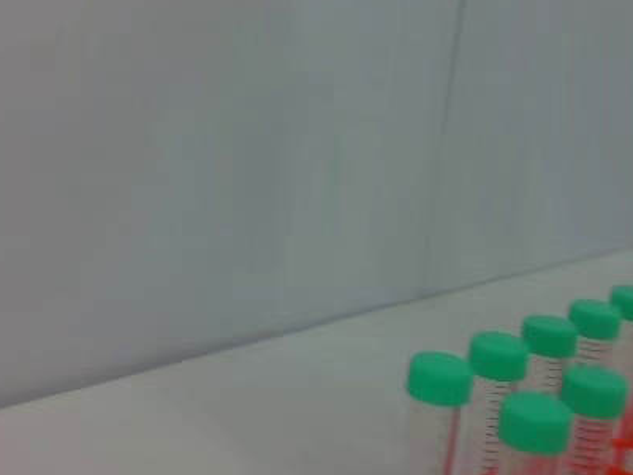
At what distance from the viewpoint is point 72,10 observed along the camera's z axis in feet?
1.591

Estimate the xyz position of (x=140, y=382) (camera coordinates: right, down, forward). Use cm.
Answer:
(-10.3, 8.4, 56.5)

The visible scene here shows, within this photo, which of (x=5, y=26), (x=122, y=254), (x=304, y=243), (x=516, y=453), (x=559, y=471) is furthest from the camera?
(x=304, y=243)

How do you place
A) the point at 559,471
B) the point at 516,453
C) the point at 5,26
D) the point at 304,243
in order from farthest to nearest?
the point at 304,243, the point at 5,26, the point at 559,471, the point at 516,453

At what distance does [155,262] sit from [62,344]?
0.232 feet

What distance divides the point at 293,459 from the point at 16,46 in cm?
24.7

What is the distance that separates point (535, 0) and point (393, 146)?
0.590 feet

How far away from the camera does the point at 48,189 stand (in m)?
0.505

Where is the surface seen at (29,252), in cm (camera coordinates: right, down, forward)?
(-15.1, 0.8, 50.9)

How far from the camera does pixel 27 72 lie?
0.478m

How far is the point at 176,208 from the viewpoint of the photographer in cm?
56.8

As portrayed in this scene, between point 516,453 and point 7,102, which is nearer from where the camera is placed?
point 516,453

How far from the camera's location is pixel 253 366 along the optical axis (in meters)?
0.603

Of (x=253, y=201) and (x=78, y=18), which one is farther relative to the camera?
(x=253, y=201)

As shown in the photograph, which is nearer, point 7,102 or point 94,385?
point 7,102

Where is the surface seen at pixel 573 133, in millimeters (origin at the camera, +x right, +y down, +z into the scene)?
(227, -92, 850)

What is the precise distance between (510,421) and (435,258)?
0.475 m

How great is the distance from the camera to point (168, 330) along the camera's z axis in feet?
1.941

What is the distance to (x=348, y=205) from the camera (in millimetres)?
673

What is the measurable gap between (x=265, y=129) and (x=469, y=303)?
26.0cm

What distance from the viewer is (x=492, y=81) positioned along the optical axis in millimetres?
745

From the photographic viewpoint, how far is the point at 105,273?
0.546 metres

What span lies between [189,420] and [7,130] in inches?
7.07
